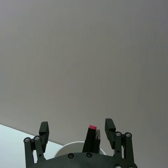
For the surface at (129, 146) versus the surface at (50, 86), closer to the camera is the surface at (129, 146).
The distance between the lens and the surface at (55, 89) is thirty-seven centimetres.
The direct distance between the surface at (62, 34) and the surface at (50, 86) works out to fourteen centimetres.
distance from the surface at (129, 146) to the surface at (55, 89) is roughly twenty-seven centimetres
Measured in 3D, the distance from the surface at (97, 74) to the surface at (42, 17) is nineteen centimetres.
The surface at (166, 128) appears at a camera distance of twenty-eight centimetres.
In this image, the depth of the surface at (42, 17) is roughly thirty-two centimetres.
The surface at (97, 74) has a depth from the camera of thirty centimetres.
